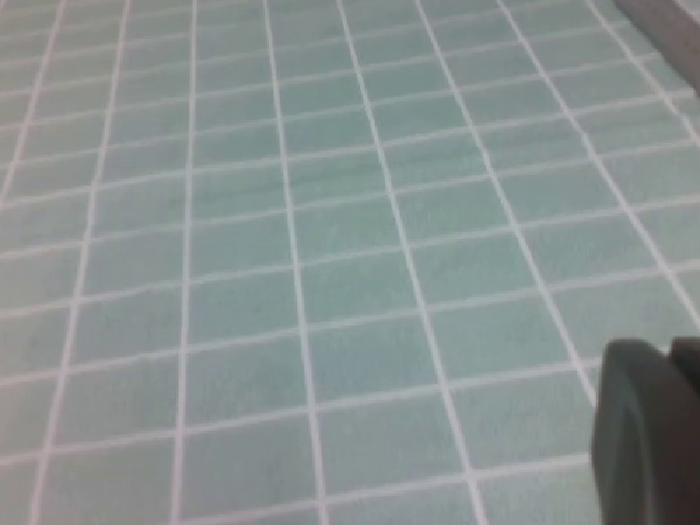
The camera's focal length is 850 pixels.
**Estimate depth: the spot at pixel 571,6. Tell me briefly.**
It's roughly 52.6 centimeters from the lens.

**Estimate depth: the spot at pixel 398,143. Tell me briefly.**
It's roughly 43.5 centimeters from the lens.

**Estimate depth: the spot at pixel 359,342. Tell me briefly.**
It's roughly 33.4 centimeters from the lens.

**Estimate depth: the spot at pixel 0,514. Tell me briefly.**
It's roughly 29.2 centimeters from the lens.

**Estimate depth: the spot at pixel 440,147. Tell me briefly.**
It's roughly 42.8 centimeters from the lens.

